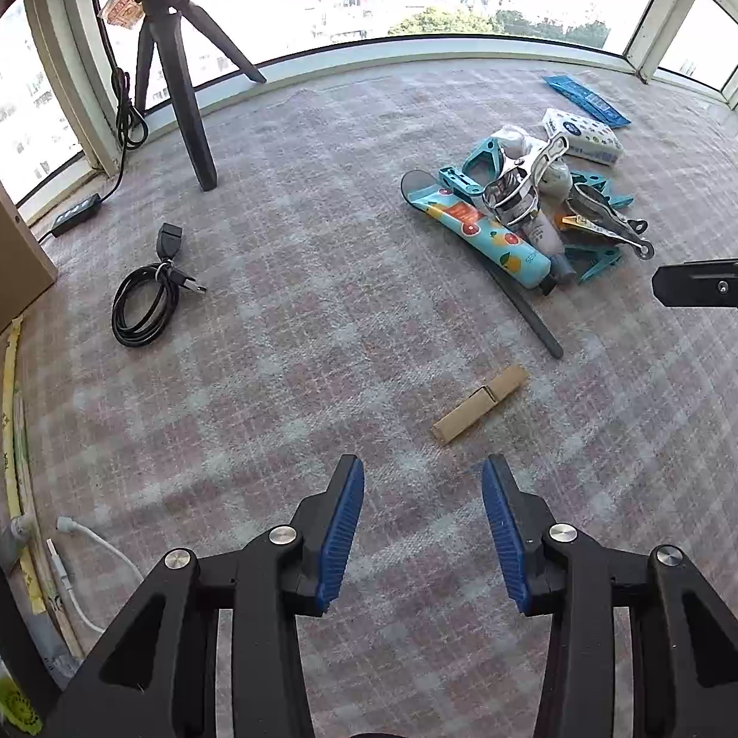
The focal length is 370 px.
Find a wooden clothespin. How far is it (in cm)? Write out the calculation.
Pixel: (480, 404)
Opposite edges: (435, 438), (524, 368)
Apparent size = sqrt((524 - 435)^2 + (438 - 368)^2) = 113 px
Physical size ≈ 6.2 cm
Depth = focal length * physical size / apparent size = 370 * 6.2 / 113 = 20.3 cm
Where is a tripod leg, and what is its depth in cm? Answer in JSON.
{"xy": [192, 120], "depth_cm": 18.4}
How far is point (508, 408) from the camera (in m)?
0.20
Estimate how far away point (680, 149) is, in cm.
36.6
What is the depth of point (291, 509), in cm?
16.9
